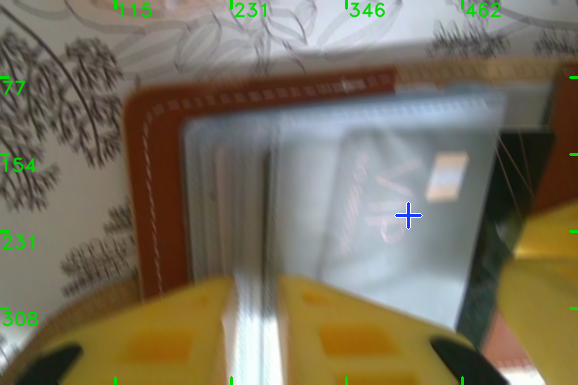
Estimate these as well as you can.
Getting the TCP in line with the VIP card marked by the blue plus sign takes 34 mm to the right and 15 mm up.
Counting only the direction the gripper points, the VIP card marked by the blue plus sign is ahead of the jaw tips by 8 mm.
